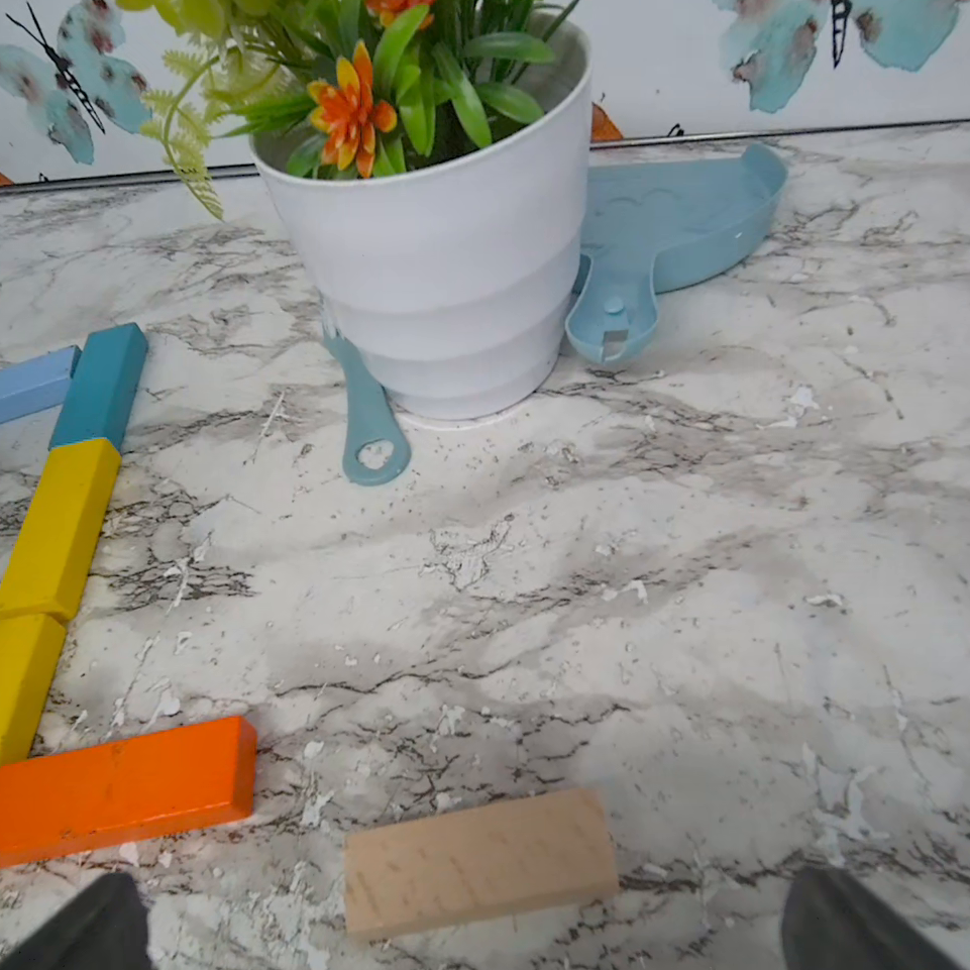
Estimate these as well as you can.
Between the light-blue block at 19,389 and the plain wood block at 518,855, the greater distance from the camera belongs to the light-blue block.
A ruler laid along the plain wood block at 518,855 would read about 7 cm.
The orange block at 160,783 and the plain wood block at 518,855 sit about 12 cm from each other.
